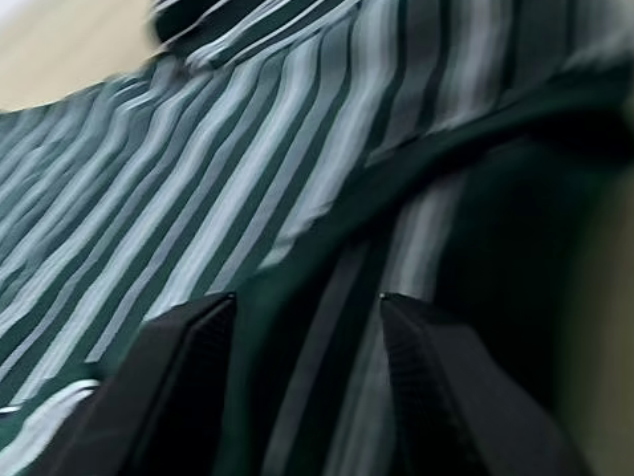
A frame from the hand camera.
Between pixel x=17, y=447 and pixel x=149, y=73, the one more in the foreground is pixel x=17, y=447.
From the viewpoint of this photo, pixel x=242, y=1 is 27.7 cm away.
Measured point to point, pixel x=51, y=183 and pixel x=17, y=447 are 18.1 cm apart.
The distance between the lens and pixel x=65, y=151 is 27.6 cm.
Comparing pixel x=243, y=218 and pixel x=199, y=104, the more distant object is pixel x=199, y=104.
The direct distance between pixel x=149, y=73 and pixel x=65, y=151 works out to 8.2 cm.
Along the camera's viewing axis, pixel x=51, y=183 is 25.5 cm out.
